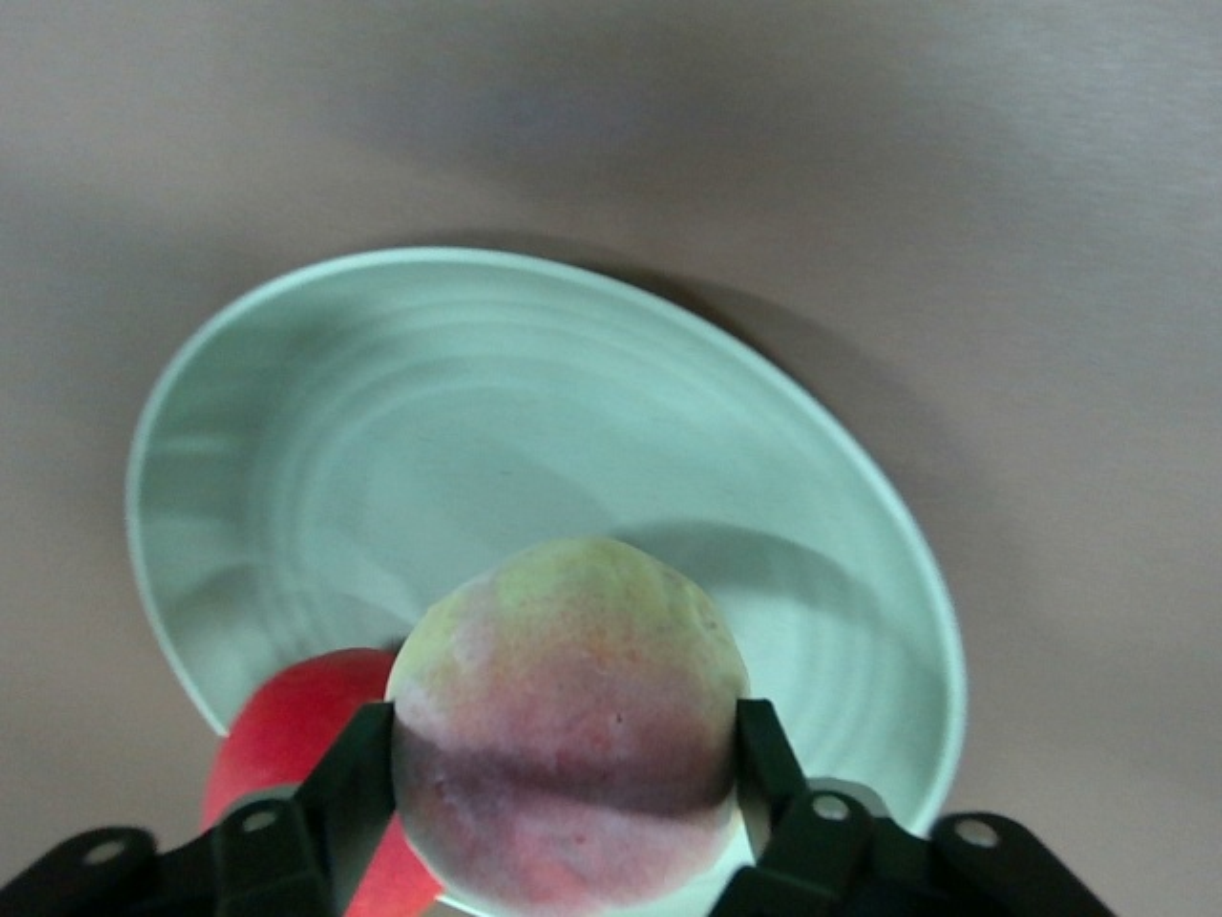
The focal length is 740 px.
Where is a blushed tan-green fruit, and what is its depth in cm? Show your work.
Position in the image: (566, 688)
Endpoints: (396, 727), (734, 727)
Size in the image = 734 - 396 = 338 px
True size ≈ 6.4 cm
Distance = focal length × true size / size in the image = 740 × 6.4 / 338 = 14.0 cm
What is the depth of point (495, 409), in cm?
18.5
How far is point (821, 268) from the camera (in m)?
0.15
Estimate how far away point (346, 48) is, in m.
0.16
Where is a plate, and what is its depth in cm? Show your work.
Position in the image: (396, 419)
Endpoints: (130, 460), (937, 574)
Size in the image = √((937 - 130)² + (574 - 460)²) = 815 px
True size ≈ 20.6 cm
Distance = focal length × true size / size in the image = 740 × 20.6 / 815 = 18.7 cm
